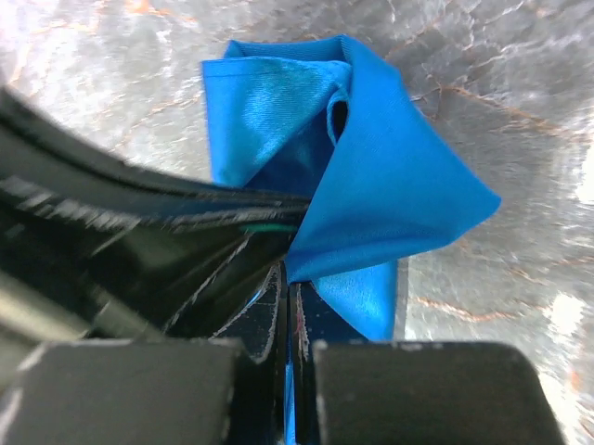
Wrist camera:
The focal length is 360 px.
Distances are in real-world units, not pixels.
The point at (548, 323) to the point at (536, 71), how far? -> approx 9cm
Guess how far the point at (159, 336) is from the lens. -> 12cm or so.
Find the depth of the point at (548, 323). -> The point at (548, 323) sits about 13cm away.
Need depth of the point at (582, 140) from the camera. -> It's about 11cm away.
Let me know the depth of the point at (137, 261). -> About 11cm.
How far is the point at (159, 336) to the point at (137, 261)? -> Around 3cm, point to point.
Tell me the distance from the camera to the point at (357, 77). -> Around 12cm.
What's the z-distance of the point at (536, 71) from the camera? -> 11cm from the camera.
